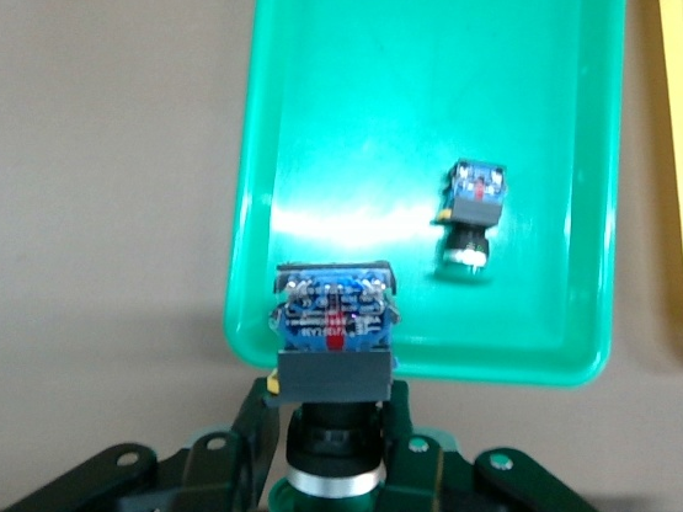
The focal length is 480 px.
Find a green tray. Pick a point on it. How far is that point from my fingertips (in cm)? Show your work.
Where the fingertips would meet: at (332, 409), depth ≈ 16.4 cm
Green tray: at (411, 56), depth ≈ 34.2 cm
Ahead = object depth - fingertip depth = 34.2 - 16.4 = 17.8 cm
Right of the fingertips ≈ 4.5 cm
Down from the fingertips ≈ -18.9 cm
Straight-line distance = √(ahead² + right² + down²) = √(17.8² + 4.5² + (-18.9)²) = 26.3 cm
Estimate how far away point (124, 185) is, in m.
0.324
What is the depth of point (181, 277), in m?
0.323
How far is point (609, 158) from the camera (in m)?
0.321
